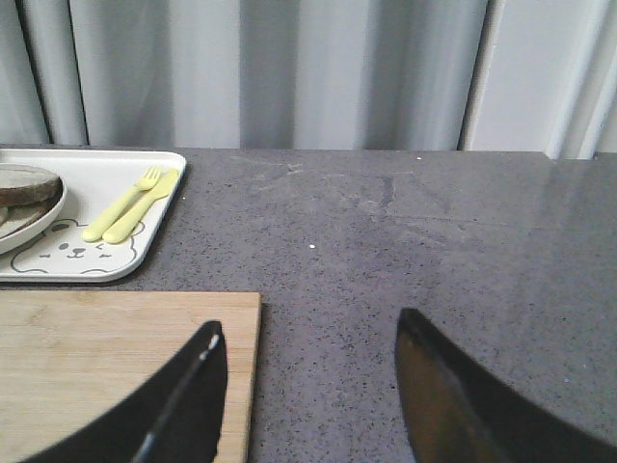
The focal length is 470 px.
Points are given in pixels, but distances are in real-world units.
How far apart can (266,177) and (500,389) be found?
1.826 ft

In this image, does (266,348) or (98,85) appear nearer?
(266,348)

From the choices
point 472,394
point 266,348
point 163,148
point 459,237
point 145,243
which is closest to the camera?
point 472,394

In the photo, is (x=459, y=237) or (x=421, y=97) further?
(x=421, y=97)

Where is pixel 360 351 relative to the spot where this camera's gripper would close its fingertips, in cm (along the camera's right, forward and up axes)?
(4.0, 25.5, -7.1)

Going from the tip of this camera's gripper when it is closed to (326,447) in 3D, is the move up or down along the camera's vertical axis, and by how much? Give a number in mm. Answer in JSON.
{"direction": "down", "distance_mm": 112}

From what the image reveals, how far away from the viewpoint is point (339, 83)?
66.6 centimetres

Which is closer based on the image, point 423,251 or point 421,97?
point 423,251

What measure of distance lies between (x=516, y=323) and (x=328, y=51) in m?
0.423

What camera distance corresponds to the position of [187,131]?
71.9 centimetres

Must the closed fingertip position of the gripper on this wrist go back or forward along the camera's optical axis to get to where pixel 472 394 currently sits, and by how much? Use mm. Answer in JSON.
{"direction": "back", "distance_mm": 40}

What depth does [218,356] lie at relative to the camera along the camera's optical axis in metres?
0.097

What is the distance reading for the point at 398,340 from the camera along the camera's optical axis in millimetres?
107

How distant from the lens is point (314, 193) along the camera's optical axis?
58.7 cm

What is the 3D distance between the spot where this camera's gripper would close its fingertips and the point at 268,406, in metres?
0.233

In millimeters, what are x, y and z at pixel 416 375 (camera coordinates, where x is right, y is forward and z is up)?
(22, 95, -31)

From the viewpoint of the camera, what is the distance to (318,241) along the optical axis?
0.498 metres

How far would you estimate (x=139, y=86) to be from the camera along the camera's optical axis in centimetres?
68.7

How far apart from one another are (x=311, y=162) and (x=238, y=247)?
0.728 ft

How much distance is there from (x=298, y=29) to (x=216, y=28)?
0.109m

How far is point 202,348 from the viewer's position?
9.6 centimetres

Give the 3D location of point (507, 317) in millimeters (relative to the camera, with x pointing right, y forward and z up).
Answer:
(173, 409, -83)

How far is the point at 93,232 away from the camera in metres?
0.483

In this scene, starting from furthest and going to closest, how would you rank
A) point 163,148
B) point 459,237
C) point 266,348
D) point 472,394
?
1. point 163,148
2. point 459,237
3. point 266,348
4. point 472,394

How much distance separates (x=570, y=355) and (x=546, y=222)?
0.208 m

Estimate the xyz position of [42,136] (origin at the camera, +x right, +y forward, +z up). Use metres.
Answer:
(-0.381, 0.694, 0.122)

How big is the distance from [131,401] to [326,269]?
38.3 cm
